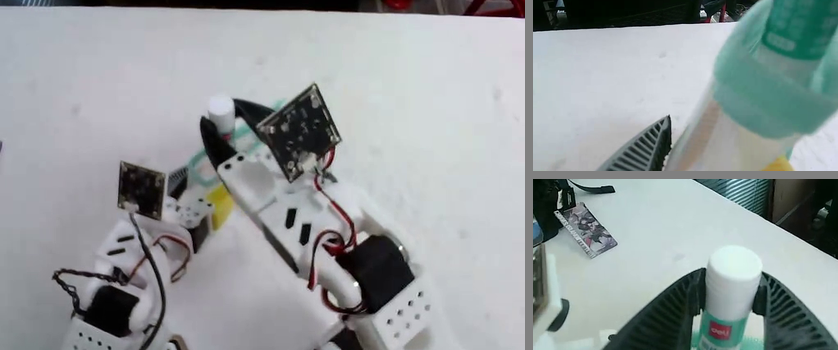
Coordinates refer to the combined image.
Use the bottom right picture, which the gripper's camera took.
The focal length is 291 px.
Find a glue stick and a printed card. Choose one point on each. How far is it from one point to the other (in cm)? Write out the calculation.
Glue stick: at (731, 289), depth ≈ 12.1 cm
Printed card: at (585, 228), depth ≈ 42.1 cm
Gap across the image ≈ 21.0 cm
Depth gap = 42.1 - 12.1 = 30.0 cm
Straight-line distance = sqrt(gap across the image^2 + depth gap^2) = sqrt(21.0^2 + 30.0^2) = 36.6 cm
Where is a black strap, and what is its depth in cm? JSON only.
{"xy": [591, 190], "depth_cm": 53.7}
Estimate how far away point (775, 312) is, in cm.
10.5
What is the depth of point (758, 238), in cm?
51.6
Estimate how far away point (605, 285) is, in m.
0.40
